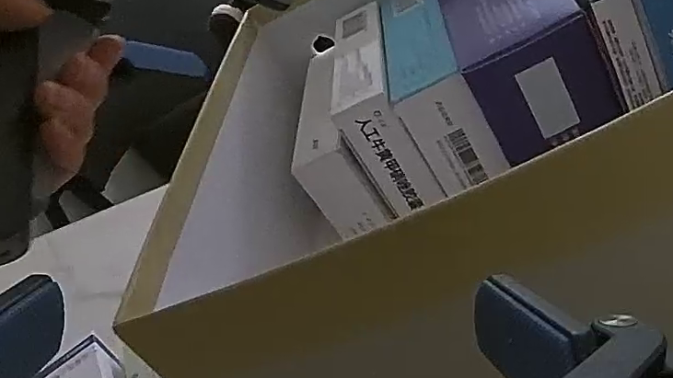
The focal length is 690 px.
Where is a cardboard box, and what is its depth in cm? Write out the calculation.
Position in the image: (429, 92)
Edges: (392, 106), (461, 77)
Size in pixels = √((461 − 392)² + (106 − 77)²) = 75 px
Real size ≈ 3.6 cm
Depth = focal length × real size / size in pixels = 690 × 3.6 / 75 = 33.1 cm
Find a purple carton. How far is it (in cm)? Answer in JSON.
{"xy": [531, 63], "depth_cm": 29.4}
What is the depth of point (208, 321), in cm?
21.7
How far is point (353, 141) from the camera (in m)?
0.347
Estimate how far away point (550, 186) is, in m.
0.172
